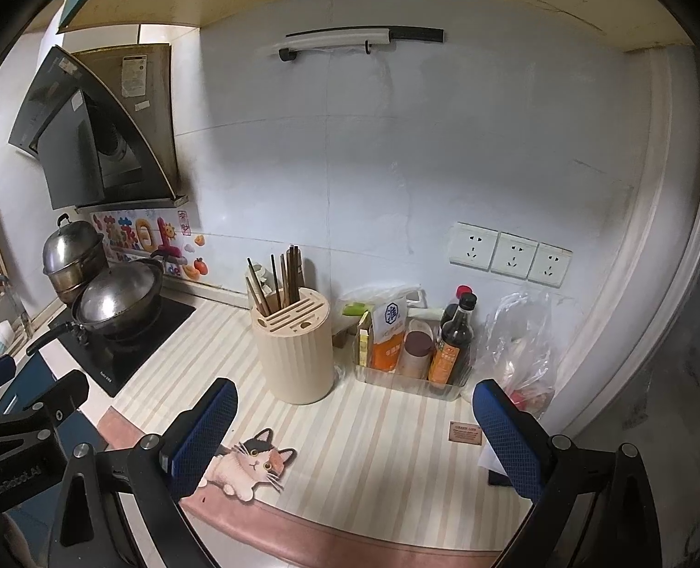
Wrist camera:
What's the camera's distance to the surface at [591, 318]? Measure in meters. approximately 0.414 m
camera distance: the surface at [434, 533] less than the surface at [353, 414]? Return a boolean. true
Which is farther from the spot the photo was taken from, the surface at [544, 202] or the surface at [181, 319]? the surface at [181, 319]
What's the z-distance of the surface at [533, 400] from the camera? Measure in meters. approximately 0.476 m
